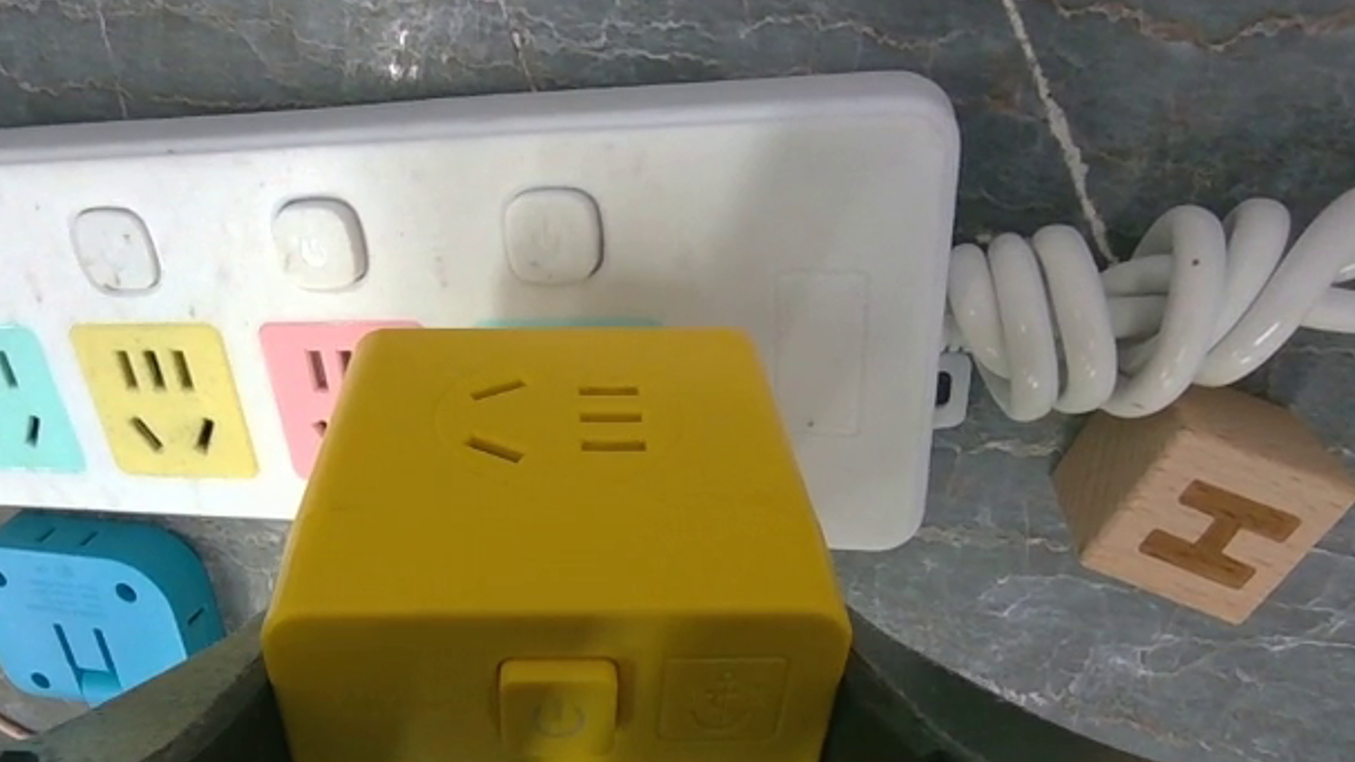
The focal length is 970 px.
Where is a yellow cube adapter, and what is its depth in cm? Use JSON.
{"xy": [553, 635], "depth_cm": 9.5}
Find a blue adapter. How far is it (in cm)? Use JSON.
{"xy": [86, 586], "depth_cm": 24.6}
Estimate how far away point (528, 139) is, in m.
0.150
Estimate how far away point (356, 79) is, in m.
0.181
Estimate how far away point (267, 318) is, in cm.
17.6
